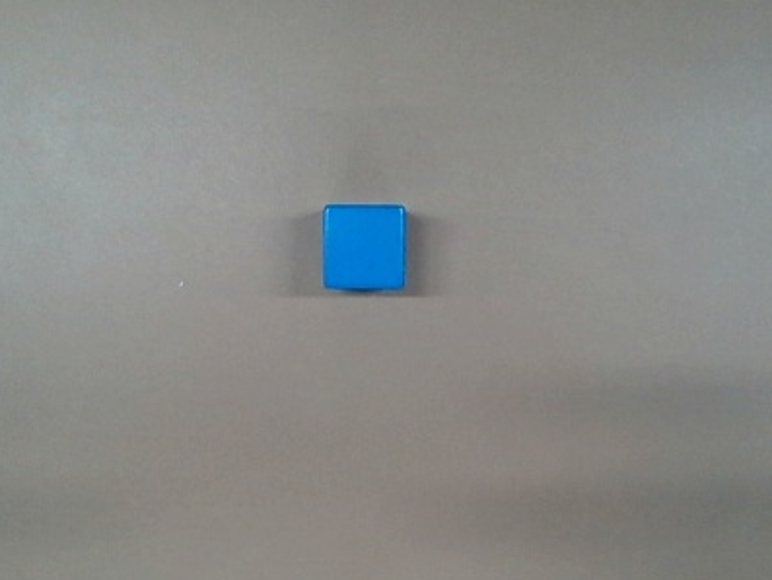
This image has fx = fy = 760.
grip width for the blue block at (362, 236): 49 mm
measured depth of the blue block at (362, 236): 456 mm
